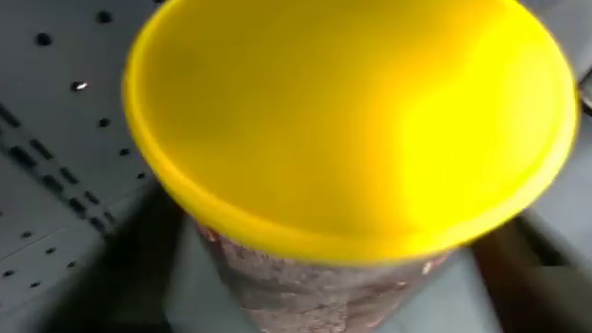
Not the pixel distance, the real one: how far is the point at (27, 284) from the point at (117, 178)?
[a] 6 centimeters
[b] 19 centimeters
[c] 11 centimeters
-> c
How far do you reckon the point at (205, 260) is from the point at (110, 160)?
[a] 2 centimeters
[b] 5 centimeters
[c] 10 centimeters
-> c
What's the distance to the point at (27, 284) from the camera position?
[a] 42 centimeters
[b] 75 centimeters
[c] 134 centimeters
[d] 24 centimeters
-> d
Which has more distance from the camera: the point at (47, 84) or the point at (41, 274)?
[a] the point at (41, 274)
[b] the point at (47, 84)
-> a
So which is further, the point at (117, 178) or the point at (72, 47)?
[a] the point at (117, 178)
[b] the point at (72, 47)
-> a
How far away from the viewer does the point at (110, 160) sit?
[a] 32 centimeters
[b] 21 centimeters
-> b
